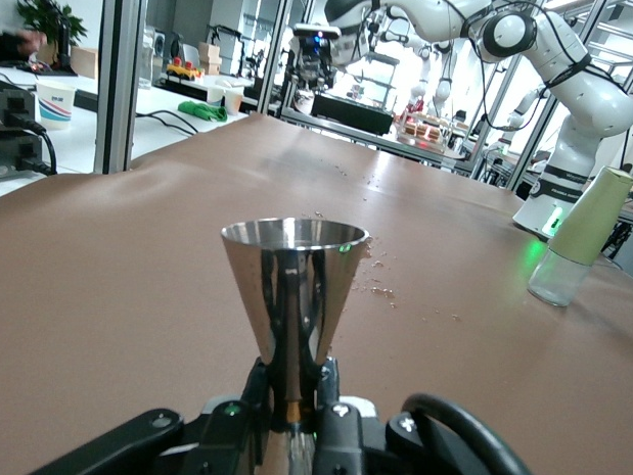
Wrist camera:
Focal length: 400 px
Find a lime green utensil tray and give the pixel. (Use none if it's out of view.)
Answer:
none
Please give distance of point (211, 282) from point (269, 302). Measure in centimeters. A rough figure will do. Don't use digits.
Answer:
thirty-four centimetres
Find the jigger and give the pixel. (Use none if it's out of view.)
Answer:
(294, 286)
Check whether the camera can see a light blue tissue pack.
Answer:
no
